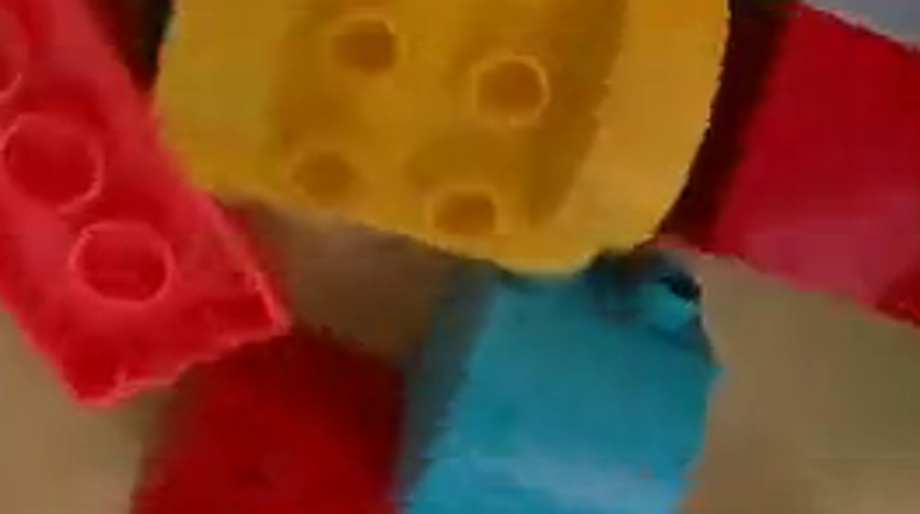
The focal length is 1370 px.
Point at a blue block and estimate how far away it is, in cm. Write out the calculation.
Position in the image: (561, 393)
Edges: (412, 385), (700, 443)
Size in pixels = √((700 − 412)² + (443 − 385)²) = 294 px
True size ≈ 3.8 cm
Distance = focal length × true size ÷ size in pixels = 1370 × 3.8 ÷ 294 = 17.7 cm
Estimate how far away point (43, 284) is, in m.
0.179
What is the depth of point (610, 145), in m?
0.148
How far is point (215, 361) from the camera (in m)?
0.181
